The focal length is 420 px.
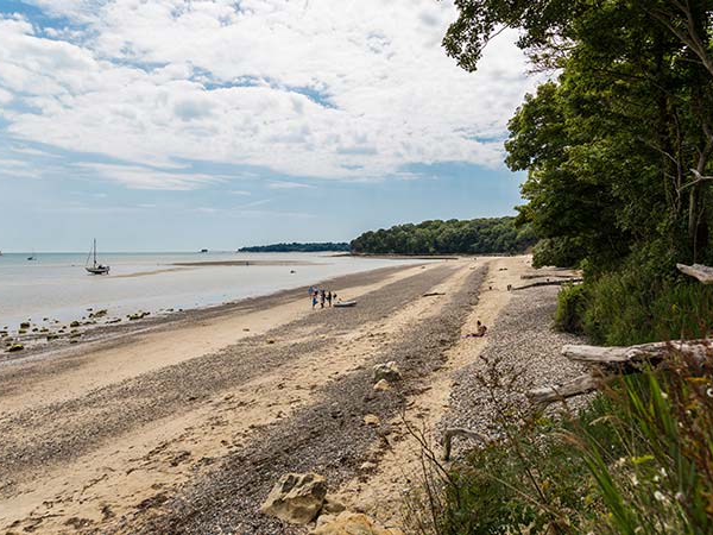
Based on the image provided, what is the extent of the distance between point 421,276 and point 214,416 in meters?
45.3

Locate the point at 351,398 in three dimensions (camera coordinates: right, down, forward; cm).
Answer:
(-13, 305, 968)

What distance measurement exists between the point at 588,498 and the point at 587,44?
891 cm

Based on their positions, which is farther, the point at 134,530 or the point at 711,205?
the point at 711,205

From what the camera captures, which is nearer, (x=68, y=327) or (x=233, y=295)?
(x=68, y=327)

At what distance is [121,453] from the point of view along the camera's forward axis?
26.9ft

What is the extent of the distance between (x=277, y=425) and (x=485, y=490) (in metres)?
5.83

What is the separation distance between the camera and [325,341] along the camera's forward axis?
17353mm

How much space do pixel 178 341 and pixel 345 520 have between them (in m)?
17.2

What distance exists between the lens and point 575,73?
9.32 metres

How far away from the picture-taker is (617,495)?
5.82 feet

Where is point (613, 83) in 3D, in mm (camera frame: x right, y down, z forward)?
(5754, -4099, 9364)

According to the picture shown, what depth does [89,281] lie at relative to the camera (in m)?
63.7

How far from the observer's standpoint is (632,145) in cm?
1005

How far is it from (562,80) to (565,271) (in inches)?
1459

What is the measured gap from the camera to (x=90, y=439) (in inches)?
359

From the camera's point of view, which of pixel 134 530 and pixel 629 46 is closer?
pixel 134 530

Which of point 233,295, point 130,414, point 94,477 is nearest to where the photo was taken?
point 94,477

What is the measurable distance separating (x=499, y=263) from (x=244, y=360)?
217 feet

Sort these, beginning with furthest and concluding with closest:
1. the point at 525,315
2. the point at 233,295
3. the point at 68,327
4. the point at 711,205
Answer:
the point at 233,295
the point at 68,327
the point at 525,315
the point at 711,205

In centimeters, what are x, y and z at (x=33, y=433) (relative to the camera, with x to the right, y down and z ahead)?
(-757, 390, 977)

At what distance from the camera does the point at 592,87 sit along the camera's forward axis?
944 centimetres

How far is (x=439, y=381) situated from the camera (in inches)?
407
